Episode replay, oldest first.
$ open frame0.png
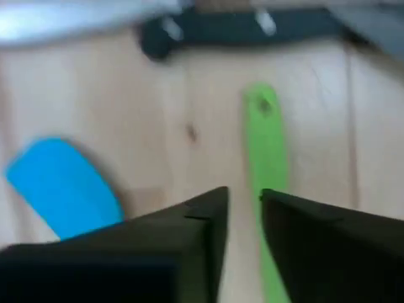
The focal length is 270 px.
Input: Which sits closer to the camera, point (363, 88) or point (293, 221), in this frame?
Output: point (293, 221)
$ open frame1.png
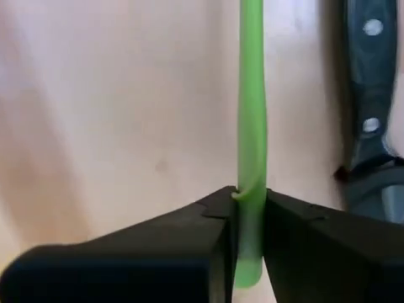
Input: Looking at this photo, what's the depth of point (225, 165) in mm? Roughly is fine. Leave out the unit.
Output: 129
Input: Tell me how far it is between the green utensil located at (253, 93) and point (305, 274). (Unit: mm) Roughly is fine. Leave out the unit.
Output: 56
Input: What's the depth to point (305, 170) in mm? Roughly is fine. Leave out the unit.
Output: 129
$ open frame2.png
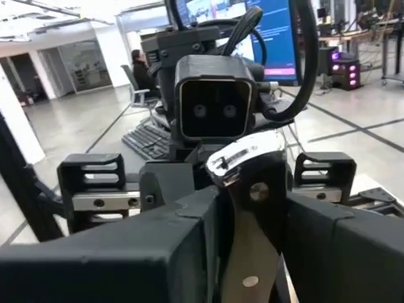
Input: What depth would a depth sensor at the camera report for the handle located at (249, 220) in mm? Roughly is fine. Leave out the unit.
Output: 90
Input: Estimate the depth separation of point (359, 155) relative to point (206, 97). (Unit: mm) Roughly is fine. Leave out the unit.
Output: 2342
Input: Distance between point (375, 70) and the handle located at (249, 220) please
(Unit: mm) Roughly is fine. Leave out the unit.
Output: 5921
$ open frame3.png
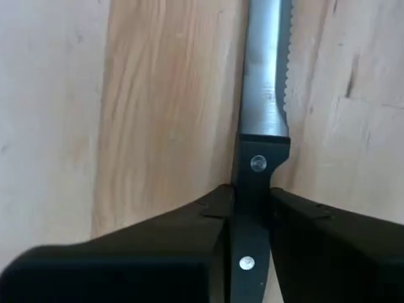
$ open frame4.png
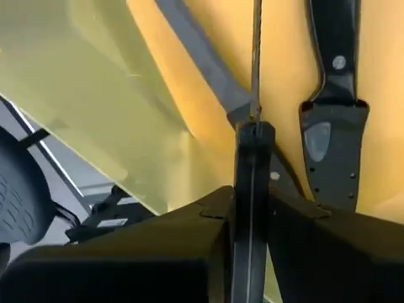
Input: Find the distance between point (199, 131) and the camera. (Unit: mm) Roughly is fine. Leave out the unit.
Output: 188
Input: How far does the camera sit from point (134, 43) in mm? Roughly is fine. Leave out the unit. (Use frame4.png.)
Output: 168
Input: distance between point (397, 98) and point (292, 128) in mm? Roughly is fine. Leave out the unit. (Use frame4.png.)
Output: 56
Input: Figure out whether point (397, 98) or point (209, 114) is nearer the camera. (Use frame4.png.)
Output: point (397, 98)
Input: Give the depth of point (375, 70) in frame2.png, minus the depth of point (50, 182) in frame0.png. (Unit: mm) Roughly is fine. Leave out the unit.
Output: 4681
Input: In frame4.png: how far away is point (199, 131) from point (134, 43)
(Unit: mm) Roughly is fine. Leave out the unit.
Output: 68
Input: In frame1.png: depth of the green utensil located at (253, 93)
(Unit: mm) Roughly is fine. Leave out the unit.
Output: 89
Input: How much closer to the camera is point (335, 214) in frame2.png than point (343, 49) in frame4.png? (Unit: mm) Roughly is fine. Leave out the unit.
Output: 61
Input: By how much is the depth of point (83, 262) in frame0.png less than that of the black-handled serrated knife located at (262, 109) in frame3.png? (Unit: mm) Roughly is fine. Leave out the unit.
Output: 60
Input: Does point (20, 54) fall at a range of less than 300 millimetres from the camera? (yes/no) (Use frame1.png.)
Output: yes
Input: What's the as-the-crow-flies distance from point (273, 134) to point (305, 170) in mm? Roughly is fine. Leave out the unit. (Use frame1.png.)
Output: 25
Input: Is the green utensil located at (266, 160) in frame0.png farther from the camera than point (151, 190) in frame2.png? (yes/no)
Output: no
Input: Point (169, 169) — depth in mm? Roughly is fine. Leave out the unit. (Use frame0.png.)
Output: 135
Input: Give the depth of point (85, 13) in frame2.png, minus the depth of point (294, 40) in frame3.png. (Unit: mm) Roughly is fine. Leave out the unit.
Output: 4996
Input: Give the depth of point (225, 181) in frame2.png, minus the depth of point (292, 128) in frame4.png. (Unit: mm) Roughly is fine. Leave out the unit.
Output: -77
